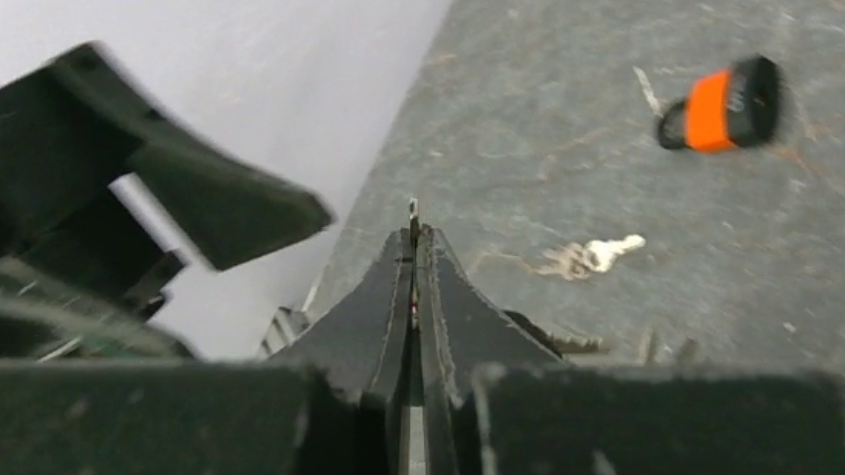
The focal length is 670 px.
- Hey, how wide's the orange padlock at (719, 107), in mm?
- 43 mm
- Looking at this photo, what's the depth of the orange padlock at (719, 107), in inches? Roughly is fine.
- 14 in
